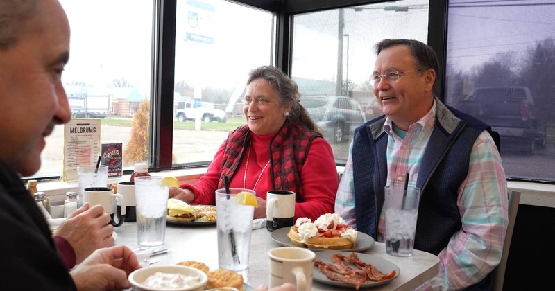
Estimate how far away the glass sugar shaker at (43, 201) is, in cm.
176.0
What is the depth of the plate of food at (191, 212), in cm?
170.7
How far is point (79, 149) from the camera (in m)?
2.361
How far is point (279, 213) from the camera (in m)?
1.593
